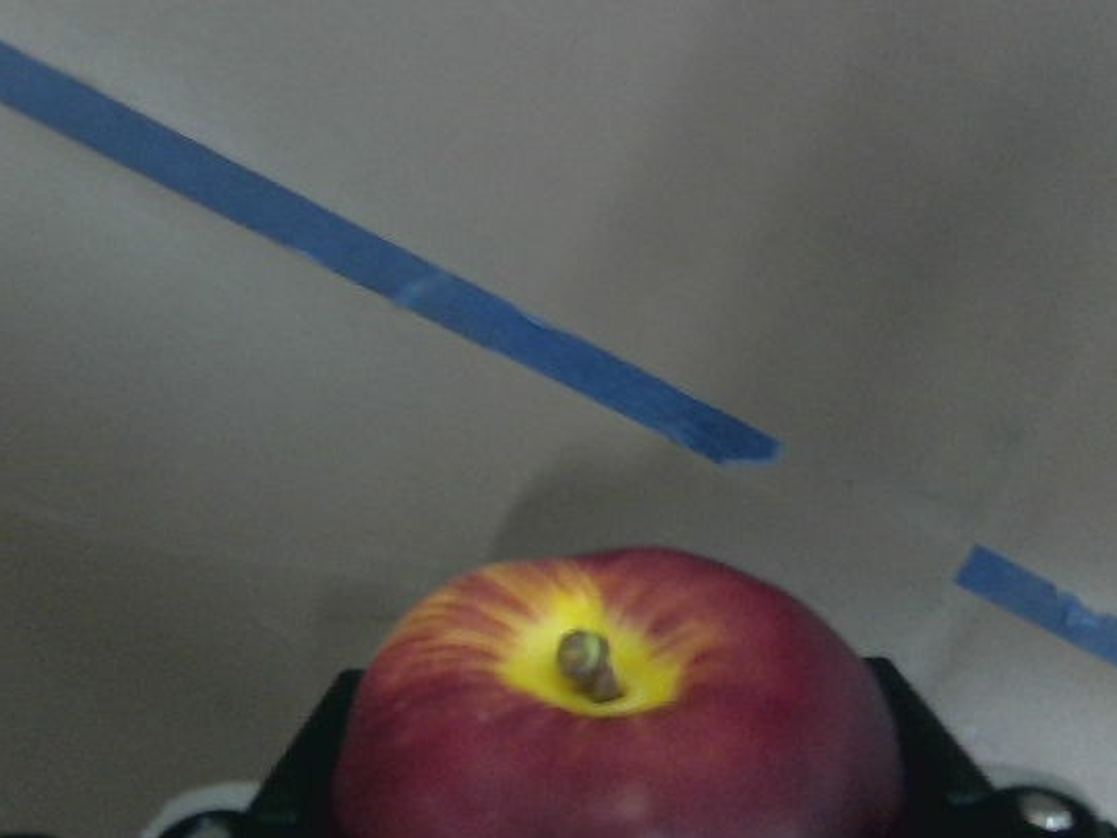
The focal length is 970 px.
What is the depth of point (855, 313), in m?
0.18
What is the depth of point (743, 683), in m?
0.13
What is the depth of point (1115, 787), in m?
0.21
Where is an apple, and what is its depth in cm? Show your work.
Location: (636, 694)
Endpoints: (356, 696), (882, 696)
Span in the image = 882 − 356 = 526 px
Physical span ≈ 7.2 cm
Depth = focal length × physical span ÷ span in the image = 970 × 7.2 ÷ 526 = 13.3 cm
